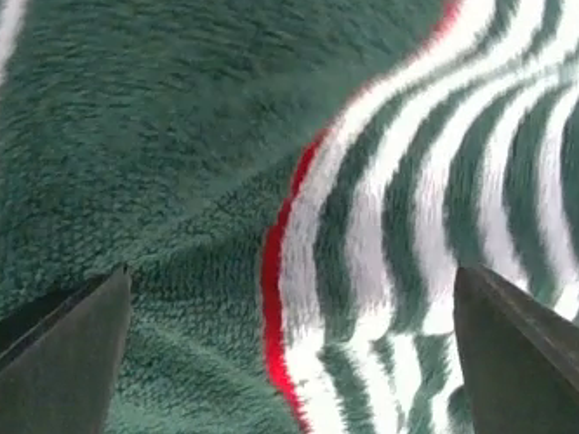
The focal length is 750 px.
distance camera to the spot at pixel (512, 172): 19 cm.
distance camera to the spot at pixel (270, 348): 17 cm.
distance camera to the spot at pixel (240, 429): 18 cm.
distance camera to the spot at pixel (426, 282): 19 cm.
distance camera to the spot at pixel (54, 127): 13 cm.
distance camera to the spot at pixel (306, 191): 16 cm.
